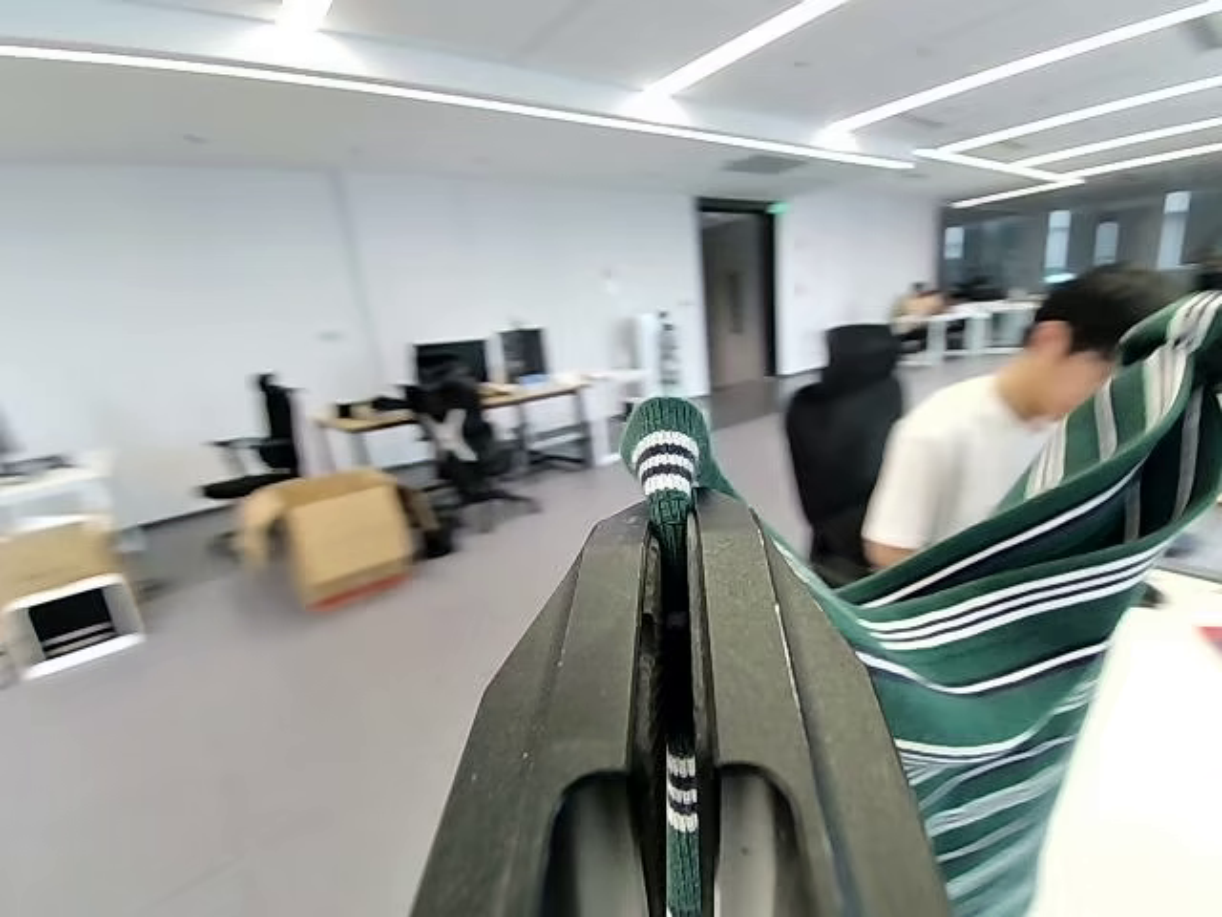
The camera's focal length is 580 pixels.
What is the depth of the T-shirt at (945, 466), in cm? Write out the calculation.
True size ≈ 30.9 cm
Edge pixels: (886, 543), (999, 396)
Size in pixels = sqrt((999 - 886)^2 + (543 - 396)^2) = 185 px
Distance = focal length * true size / size in pixels = 580 * 30.9 / 185 = 96.9 cm
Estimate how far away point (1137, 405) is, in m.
0.157
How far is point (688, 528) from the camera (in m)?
0.082
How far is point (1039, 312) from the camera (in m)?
0.910
